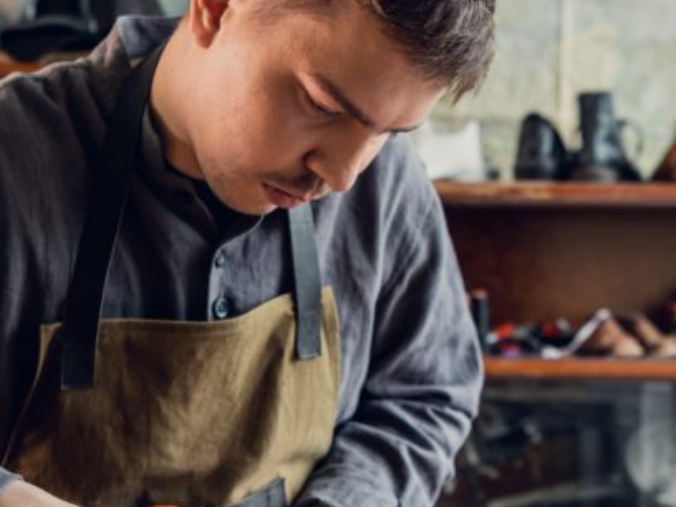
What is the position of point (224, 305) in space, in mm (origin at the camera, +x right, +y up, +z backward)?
(-130, -60, -1224)

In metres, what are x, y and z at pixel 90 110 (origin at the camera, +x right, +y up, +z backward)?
(-0.28, 0.16, -1.20)

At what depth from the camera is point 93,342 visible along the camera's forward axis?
1142mm

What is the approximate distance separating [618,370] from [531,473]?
1.12ft

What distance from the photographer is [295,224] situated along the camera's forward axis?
1.28 m

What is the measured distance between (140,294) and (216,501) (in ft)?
0.83

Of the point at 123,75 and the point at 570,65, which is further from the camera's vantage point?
the point at 570,65

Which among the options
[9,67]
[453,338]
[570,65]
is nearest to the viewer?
[453,338]

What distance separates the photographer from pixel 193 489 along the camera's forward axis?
1197 millimetres

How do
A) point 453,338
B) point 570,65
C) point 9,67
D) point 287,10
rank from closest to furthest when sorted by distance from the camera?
point 287,10
point 453,338
point 9,67
point 570,65

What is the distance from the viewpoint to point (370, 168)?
4.51 feet

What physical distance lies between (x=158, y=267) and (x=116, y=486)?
0.25 m

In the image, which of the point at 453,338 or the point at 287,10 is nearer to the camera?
the point at 287,10

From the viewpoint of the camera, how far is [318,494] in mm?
1233

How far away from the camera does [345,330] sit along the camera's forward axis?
4.48 ft

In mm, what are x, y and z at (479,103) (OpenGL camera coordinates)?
(373, 398, -3023)

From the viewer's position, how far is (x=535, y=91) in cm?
304

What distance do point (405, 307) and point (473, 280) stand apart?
160 cm

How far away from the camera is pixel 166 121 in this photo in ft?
3.87

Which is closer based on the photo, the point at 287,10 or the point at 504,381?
the point at 287,10

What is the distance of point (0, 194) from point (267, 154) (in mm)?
294

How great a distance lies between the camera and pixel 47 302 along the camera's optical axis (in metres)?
1.13

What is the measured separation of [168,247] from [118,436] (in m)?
0.22
